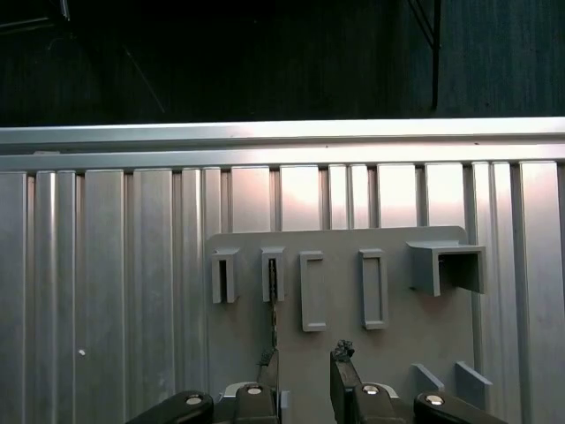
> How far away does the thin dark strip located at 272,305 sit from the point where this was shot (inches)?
about 10.2 in
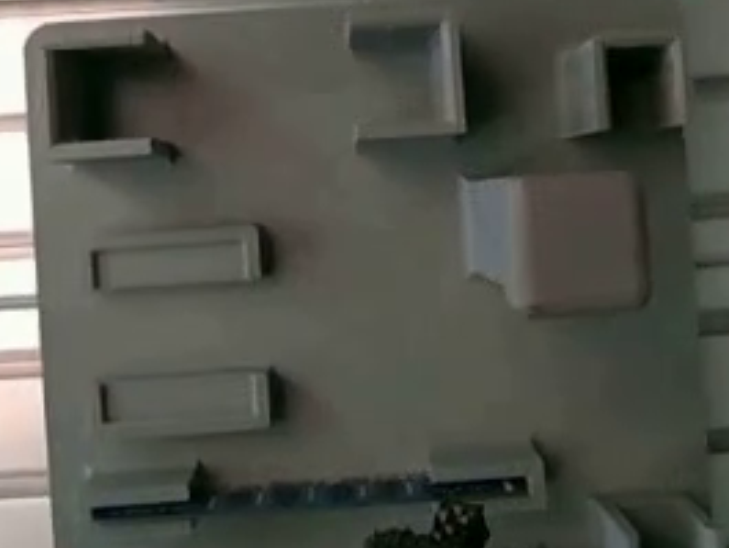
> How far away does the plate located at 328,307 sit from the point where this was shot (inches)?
about 14.3 in
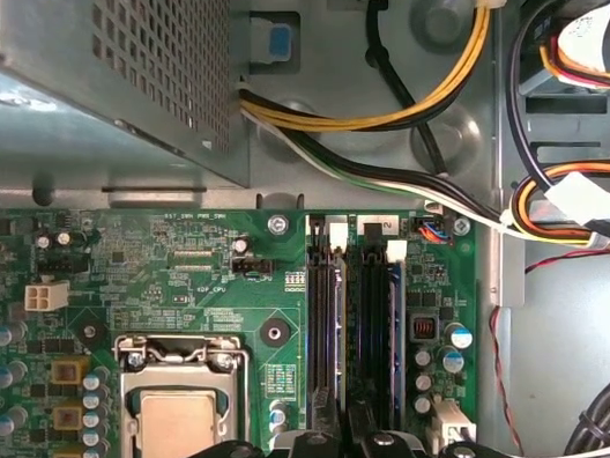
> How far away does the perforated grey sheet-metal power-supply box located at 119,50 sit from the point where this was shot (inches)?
about 2.7 in
